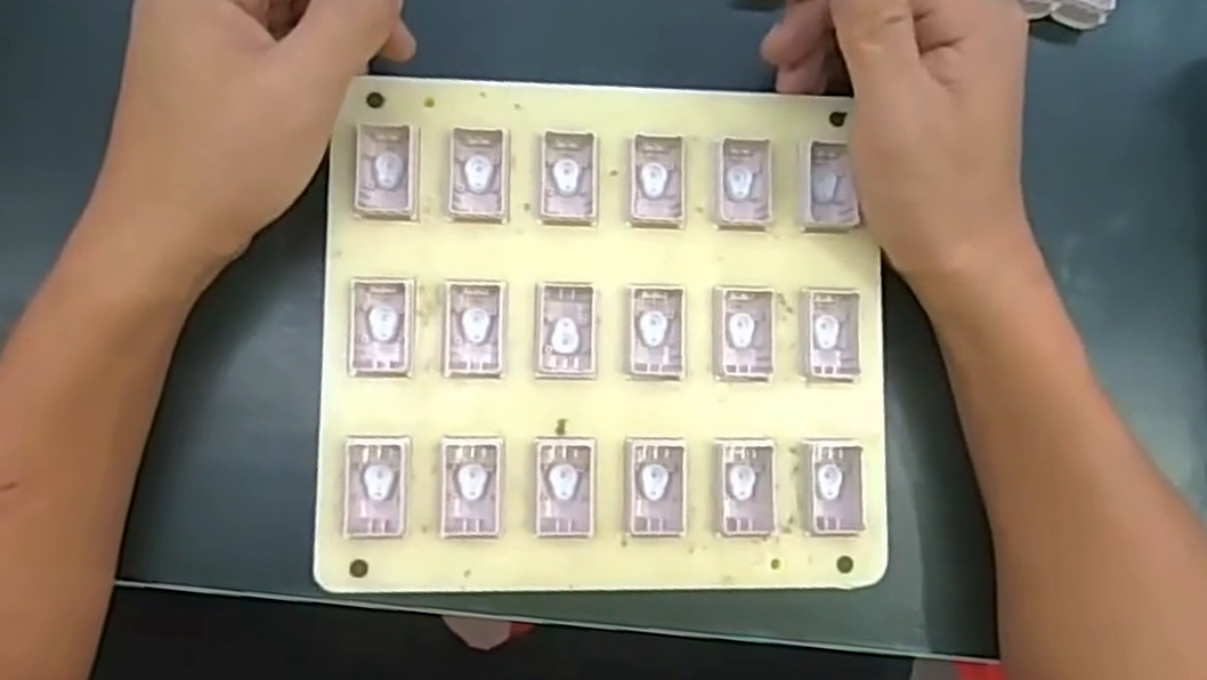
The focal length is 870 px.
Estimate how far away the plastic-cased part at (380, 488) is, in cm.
29.6
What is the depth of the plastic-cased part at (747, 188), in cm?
32.0
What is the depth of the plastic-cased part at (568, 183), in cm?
31.3
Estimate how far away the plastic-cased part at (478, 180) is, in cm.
31.0
